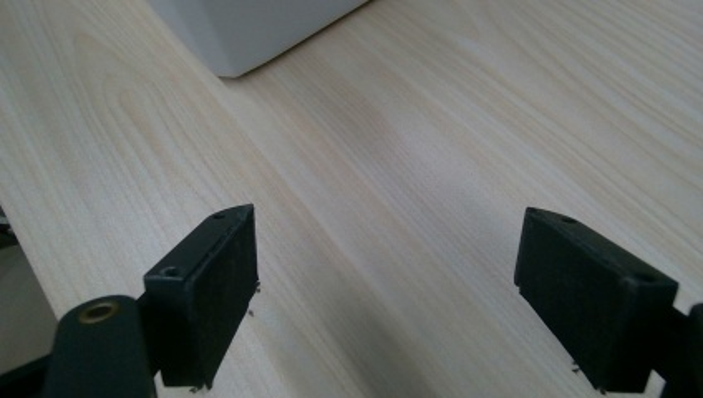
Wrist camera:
The point at [383, 267] is at a depth of fifteen centimetres.
Comparing the point at [445, 364] with the point at [456, 196], the nearer to the camera is the point at [445, 364].
From the look of it, the point at [377, 25] is twenty centimetres from the camera.
The front-to-back separation from the point at [191, 282] back to the point at [698, 191] is ten centimetres.
The point at [198, 276] appears at a camera distance of seven centimetres.
The point at [377, 25] lies at a distance from the point at [456, 196] of about eleven centimetres.
